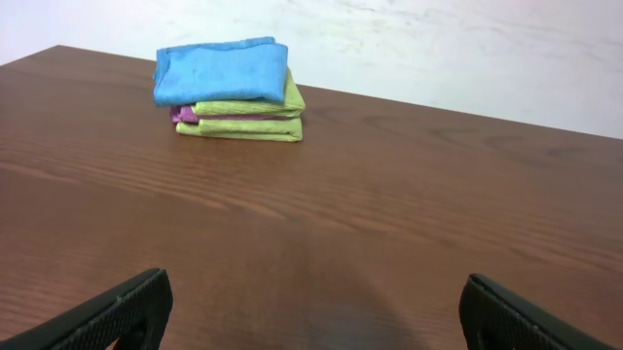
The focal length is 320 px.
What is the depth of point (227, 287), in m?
0.257
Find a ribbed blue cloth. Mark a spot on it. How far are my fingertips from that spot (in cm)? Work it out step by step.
Where the fingertips would meet: at (310, 287), depth ≈ 9.5 cm
Ribbed blue cloth: at (235, 69), depth ≈ 40.7 cm
Forward = object depth - fingertip depth = 40.7 - 9.5 = 31.2 cm
Right of the fingertips ≈ -10.1 cm
Down from the fingertips ≈ -17.1 cm
Total distance = √(forward² + right² + down²) = √(31.2² + (-10.1)² + (-17.1)²) = 37.0 cm
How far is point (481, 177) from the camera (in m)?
0.432
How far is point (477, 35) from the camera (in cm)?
55.5
